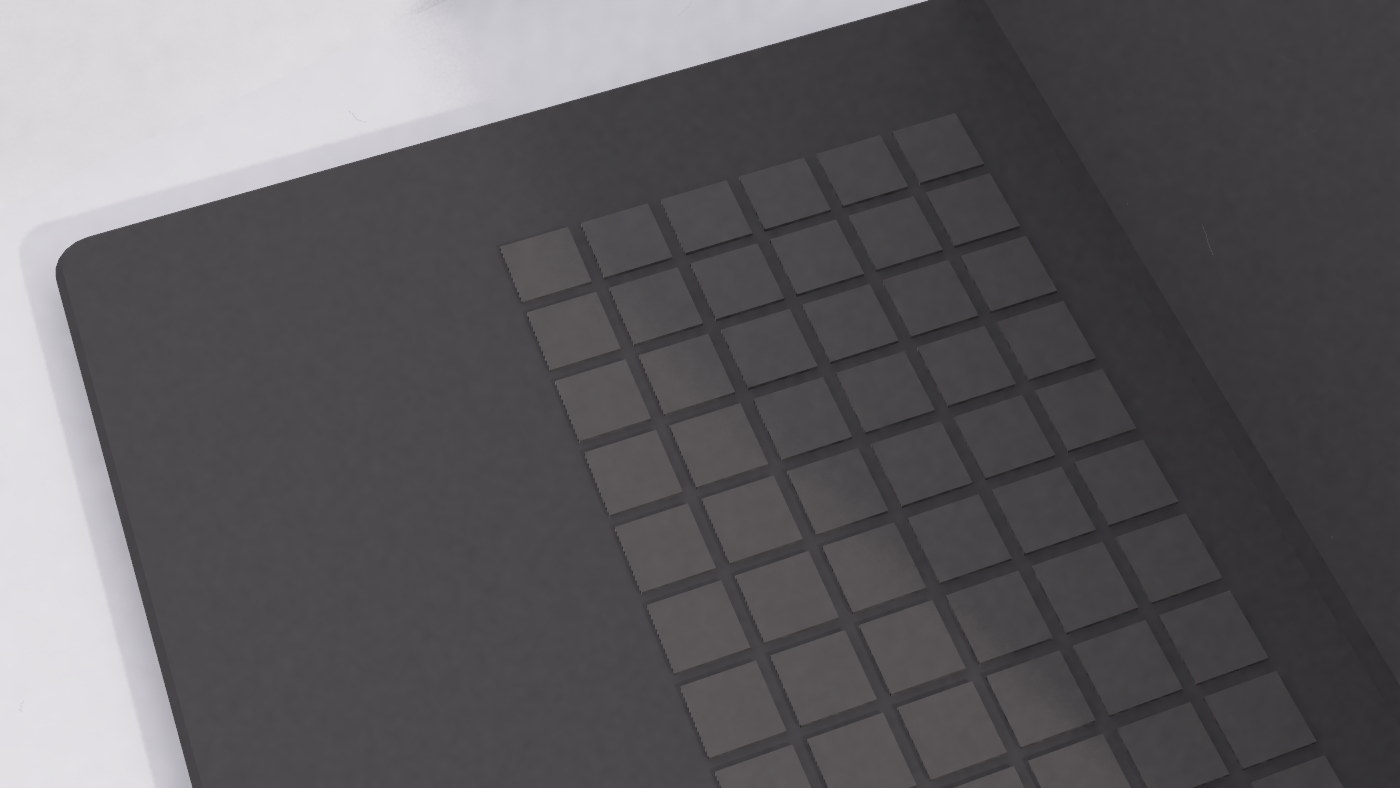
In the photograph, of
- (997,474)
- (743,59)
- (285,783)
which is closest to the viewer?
(285,783)

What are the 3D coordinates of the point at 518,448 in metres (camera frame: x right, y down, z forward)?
(-0.038, 0.011, 0.449)

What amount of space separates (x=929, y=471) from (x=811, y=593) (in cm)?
3.8

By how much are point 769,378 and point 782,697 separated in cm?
7.4

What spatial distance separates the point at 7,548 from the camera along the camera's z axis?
1.471 feet

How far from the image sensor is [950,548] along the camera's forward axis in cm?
43.6

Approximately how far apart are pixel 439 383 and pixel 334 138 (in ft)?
0.275

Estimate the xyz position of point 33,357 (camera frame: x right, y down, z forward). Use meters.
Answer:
(-0.147, -0.008, 0.474)

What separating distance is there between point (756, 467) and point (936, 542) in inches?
1.59

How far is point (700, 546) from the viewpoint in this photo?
0.436m

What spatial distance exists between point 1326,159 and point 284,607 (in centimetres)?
21.9

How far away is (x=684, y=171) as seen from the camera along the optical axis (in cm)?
48.9

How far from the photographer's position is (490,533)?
43.8 centimetres

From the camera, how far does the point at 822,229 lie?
18.88 inches

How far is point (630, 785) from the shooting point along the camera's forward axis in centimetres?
40.8

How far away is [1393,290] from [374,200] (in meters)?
0.223

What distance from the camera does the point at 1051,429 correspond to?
45.3 centimetres

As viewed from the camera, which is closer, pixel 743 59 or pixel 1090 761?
pixel 1090 761

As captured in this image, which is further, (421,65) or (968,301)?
(421,65)

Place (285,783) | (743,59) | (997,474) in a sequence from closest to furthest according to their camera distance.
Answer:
(285,783) < (997,474) < (743,59)

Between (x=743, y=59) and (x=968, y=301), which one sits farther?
(x=743, y=59)

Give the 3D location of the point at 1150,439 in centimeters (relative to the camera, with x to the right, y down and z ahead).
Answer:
(9.5, 1.0, 45.2)

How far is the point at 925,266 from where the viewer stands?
0.476m
